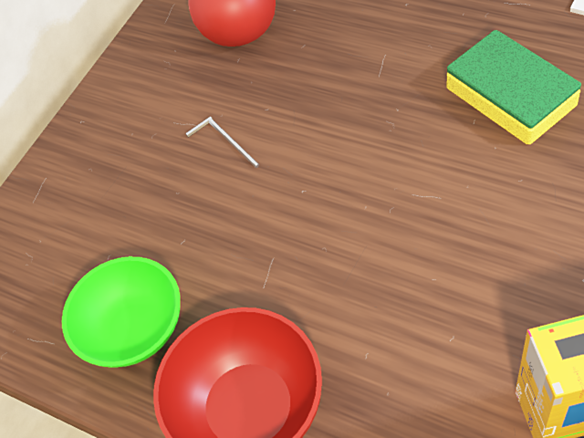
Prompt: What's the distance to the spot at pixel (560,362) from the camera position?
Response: 43.3 centimeters

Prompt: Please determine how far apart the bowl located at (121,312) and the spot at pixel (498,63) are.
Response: 34.0 centimeters

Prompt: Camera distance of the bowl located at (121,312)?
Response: 59.2 centimeters

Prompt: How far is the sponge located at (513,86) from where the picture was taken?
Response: 62.4 centimeters

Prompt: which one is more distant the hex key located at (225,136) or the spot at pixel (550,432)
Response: The hex key located at (225,136)

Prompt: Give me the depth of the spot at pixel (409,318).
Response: 56.0 centimeters

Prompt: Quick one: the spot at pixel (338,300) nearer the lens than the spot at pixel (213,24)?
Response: Yes

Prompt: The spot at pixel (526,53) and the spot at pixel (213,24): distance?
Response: 25.1 centimeters

